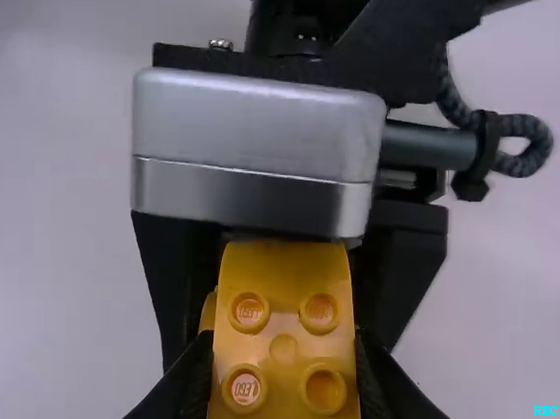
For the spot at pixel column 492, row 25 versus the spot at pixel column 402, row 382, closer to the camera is the spot at pixel column 402, row 382.
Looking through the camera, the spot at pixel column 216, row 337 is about 8.5 cm away.
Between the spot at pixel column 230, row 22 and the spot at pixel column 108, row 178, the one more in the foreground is the spot at pixel column 108, row 178.
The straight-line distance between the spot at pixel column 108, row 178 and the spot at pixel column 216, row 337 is 14.4 cm.
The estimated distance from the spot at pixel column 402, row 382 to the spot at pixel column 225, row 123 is 5.5 cm.
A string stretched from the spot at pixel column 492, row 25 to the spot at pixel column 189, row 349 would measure 33.8 cm.
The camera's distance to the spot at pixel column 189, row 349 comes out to 8.2 cm.
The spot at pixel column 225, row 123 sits 5.8 cm from the camera.
